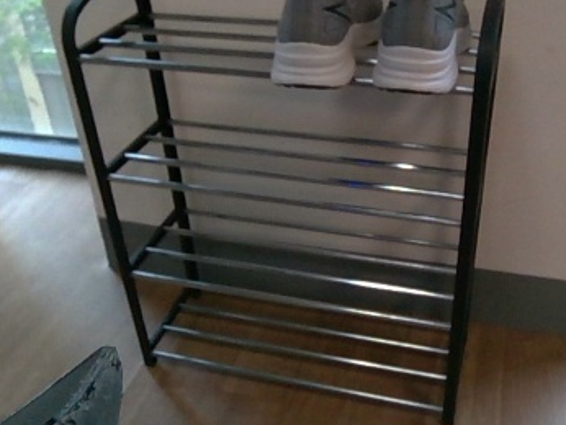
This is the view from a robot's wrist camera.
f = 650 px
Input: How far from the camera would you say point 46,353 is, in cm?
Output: around 111.4 centimeters
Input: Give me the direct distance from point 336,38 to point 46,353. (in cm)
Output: around 74.7 centimeters
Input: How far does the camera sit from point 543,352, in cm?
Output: around 99.4 centimeters
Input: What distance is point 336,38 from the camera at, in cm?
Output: around 68.7 centimeters
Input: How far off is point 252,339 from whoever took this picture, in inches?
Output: around 42.1 inches
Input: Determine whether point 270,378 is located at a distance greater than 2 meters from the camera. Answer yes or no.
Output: no
